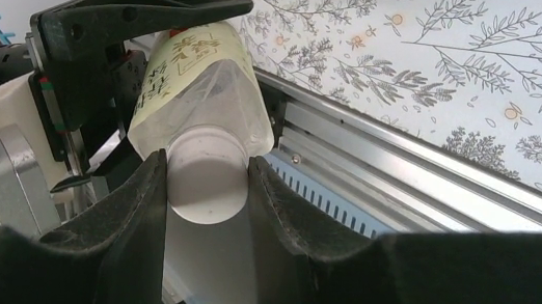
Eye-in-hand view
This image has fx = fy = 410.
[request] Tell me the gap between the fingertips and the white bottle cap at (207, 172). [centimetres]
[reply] 1.3
